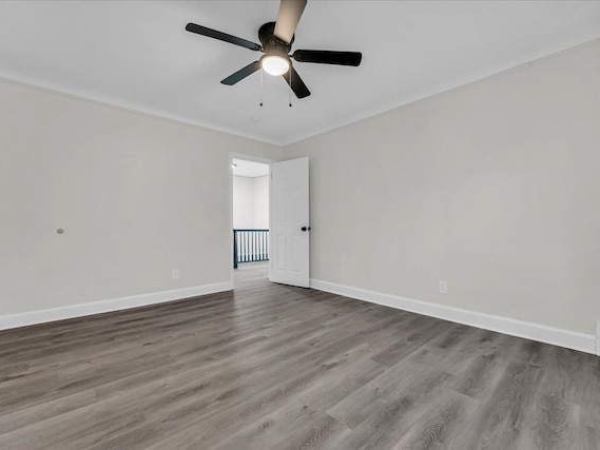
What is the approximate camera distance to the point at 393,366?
2156mm

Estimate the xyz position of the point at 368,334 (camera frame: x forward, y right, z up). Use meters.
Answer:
(2.78, 0.67, -1.07)

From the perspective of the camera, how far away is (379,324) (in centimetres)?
306

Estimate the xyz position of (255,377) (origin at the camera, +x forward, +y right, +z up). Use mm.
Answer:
(2014, -309, -1072)

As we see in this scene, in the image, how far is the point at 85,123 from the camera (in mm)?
3437

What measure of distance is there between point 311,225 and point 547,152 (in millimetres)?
3139

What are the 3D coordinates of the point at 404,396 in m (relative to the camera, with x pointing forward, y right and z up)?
(1.78, 0.65, -1.07)

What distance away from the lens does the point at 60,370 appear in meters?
2.14

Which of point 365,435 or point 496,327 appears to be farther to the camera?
point 496,327

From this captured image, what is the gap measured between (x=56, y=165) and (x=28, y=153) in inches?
9.6

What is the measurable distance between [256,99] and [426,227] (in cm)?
262

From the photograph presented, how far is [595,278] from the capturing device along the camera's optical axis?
231 centimetres

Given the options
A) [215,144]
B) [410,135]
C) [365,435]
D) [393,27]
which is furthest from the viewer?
[215,144]

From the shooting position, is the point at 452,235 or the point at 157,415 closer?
the point at 157,415

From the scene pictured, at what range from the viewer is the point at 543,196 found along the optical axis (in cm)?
255

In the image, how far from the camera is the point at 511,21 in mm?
2202

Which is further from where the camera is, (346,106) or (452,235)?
(346,106)

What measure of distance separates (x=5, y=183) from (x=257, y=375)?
3229mm

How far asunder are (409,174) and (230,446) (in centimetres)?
321

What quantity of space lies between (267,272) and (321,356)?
4221mm

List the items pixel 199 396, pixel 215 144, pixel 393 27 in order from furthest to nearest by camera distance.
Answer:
1. pixel 215 144
2. pixel 393 27
3. pixel 199 396

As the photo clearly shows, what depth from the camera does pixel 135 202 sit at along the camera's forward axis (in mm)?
3788

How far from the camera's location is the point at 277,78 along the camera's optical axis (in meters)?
3.10
